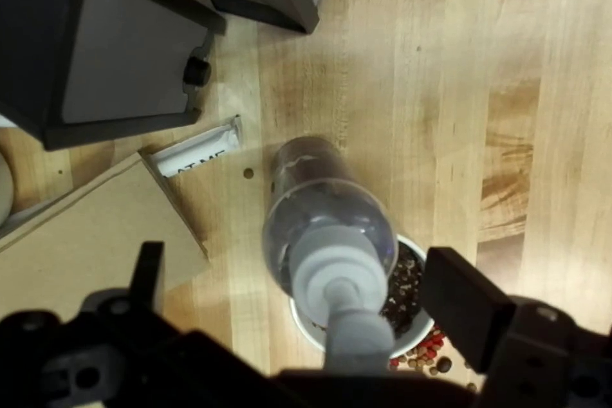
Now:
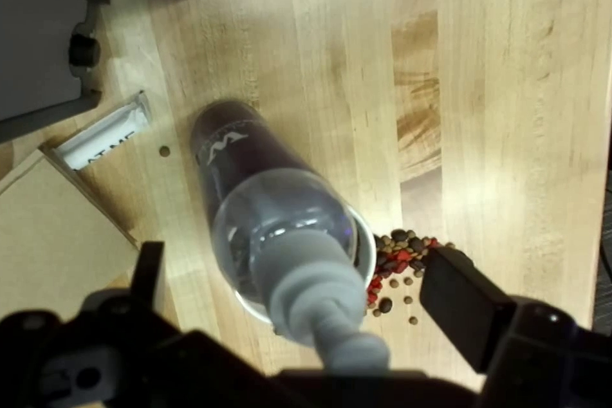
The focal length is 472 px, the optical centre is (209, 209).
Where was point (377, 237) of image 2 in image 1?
hidden
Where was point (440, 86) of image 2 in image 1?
[534, 153]
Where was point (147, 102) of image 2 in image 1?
[241, 126]
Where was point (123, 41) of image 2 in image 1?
[229, 68]
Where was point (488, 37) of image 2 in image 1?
[593, 111]
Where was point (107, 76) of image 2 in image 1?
[208, 98]
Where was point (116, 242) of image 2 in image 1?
[190, 250]
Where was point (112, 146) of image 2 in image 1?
[202, 161]
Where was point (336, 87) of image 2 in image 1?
[425, 138]
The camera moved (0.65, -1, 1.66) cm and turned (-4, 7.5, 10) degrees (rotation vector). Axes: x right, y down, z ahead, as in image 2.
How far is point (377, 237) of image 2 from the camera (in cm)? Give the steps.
In image 1: hidden, so can't triangulate
Estimated depth ≈ 31.2 cm
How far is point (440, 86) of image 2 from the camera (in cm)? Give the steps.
In image 1: (534, 153)
Lens distortion: small
Corrected for the turn = (534, 153) rotated by (4, -7.5, -10) degrees = (438, 77)
Shift in y = 77 − 86 = -9 px, too small to triangulate
Estimated depth ≈ 28.1 cm
